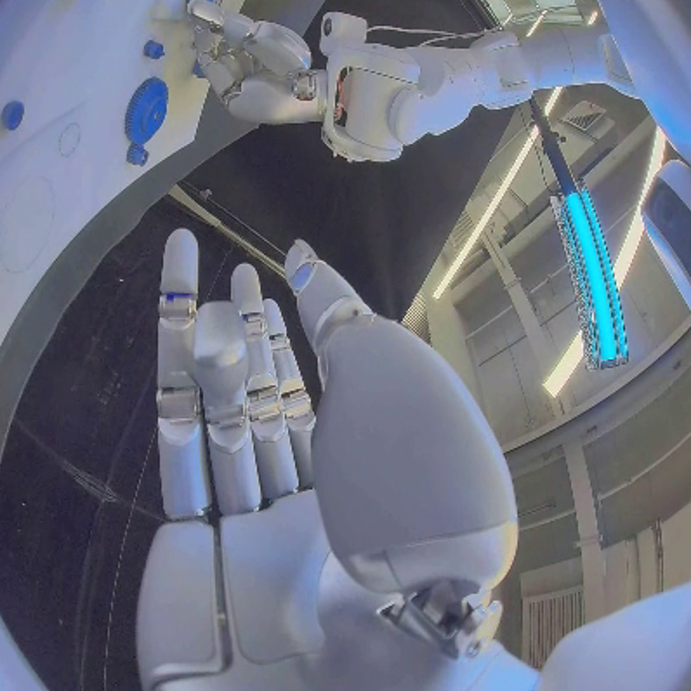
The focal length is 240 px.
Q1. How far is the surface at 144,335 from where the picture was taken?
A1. I'd estimate 611 mm.

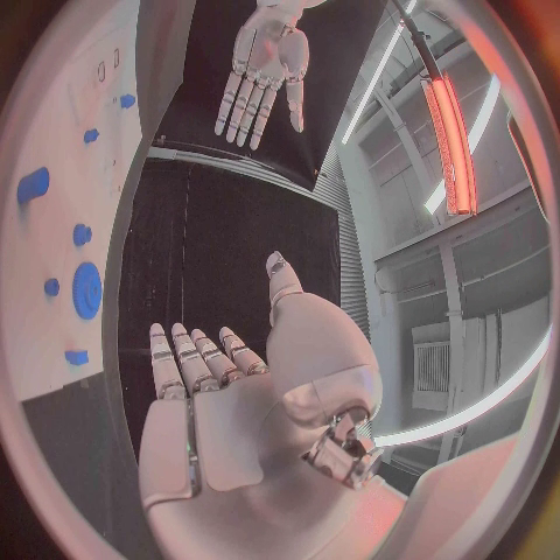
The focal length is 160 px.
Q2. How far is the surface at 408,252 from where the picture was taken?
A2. I'd estimate 1455 mm.

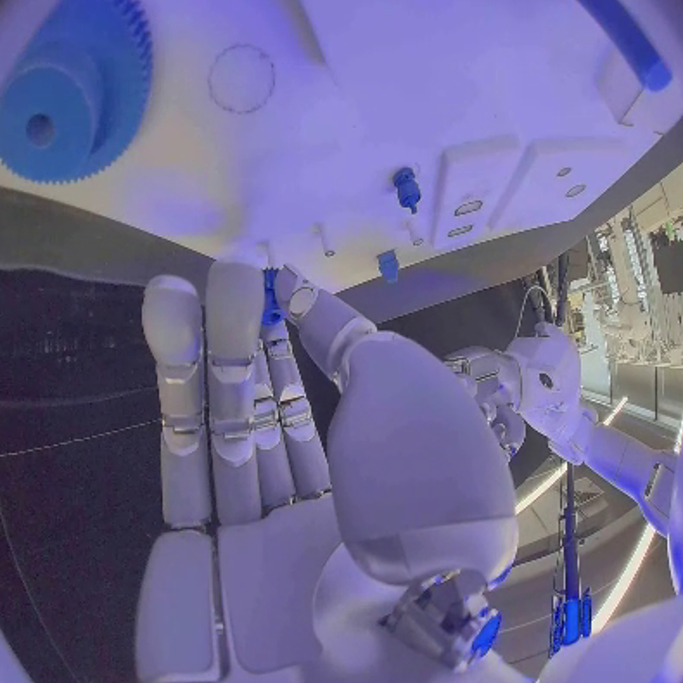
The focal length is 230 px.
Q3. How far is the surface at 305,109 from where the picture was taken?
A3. I'd estimate 77 mm.

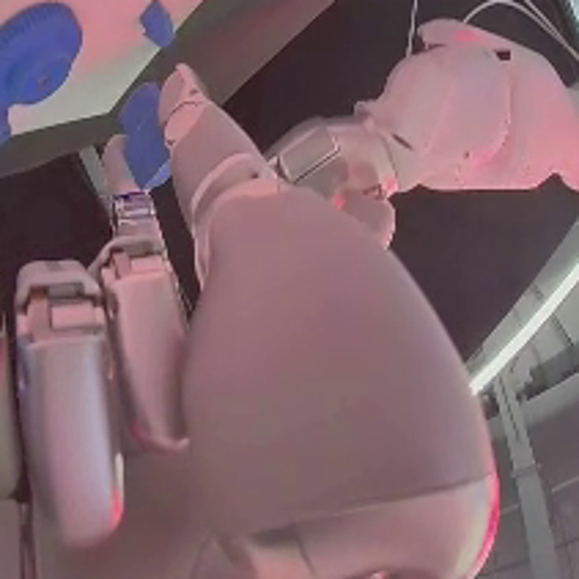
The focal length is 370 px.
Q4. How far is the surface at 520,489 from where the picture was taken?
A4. I'd estimate 2100 mm.

